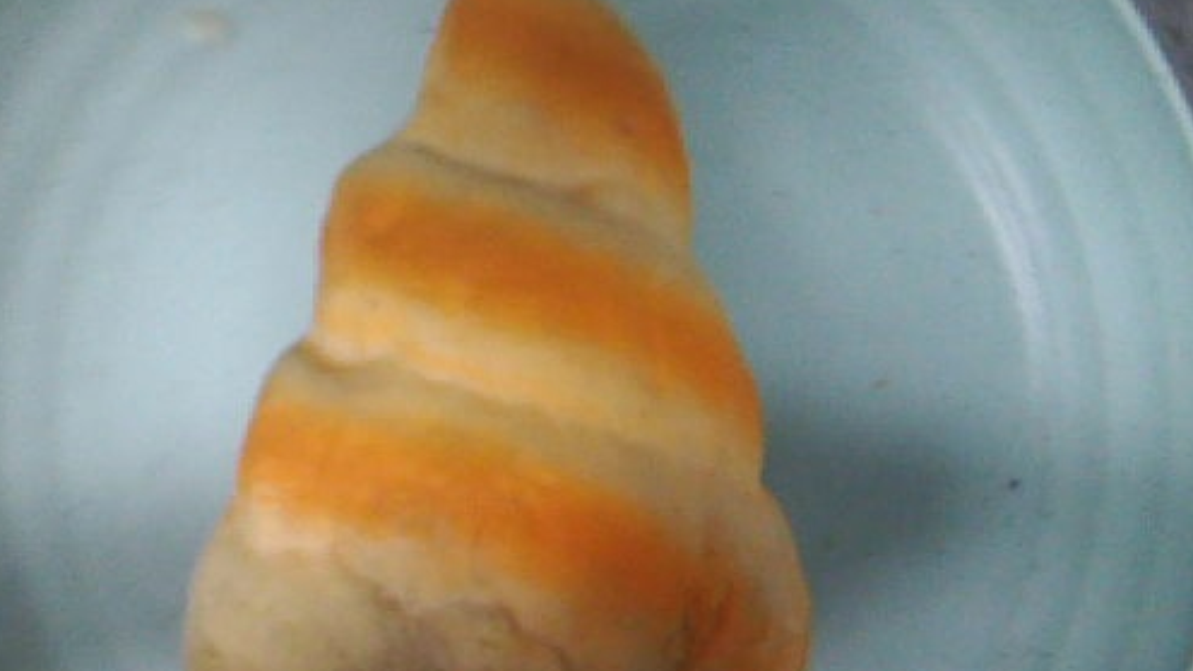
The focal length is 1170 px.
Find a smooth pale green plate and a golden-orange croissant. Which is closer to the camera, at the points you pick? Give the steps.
Smooth pale green plate: pixel (963, 236), depth ≈ 20.4 cm
Golden-orange croissant: pixel (503, 520), depth ≈ 11.7 cm
Comparison: 11.7 < 20.4
Answer: golden-orange croissant
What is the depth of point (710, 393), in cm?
13.3
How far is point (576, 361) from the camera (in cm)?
12.4
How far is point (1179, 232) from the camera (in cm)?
19.4
